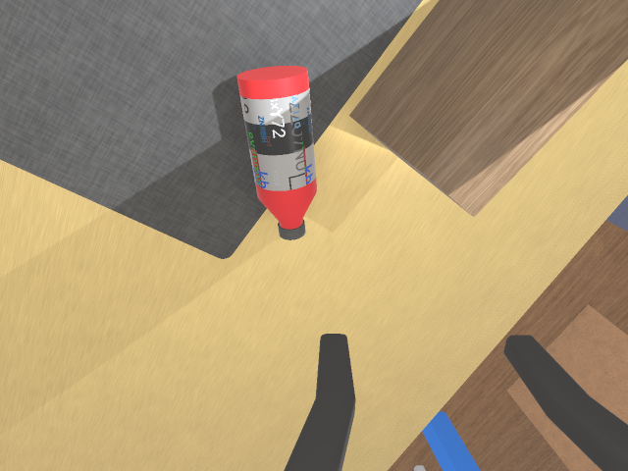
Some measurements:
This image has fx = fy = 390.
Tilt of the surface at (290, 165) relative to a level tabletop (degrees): 3
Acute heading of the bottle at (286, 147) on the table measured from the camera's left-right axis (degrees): 86
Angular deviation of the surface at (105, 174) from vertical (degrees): 90
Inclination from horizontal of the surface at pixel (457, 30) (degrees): 90
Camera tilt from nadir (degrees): 35
